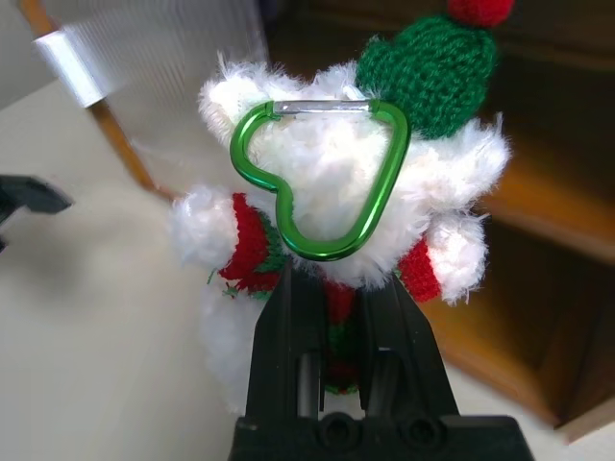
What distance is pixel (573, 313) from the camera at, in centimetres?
That's 28.8 cm.
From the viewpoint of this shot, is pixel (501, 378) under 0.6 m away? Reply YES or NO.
YES
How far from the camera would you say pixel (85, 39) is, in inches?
It's roughly 11.1 in from the lens.
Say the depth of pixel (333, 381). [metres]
Estimated at 0.086 m.
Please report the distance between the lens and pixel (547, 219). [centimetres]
Pixel (547, 219) sits about 15.4 cm away.
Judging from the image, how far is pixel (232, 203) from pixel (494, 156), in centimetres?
About 6.4 cm.
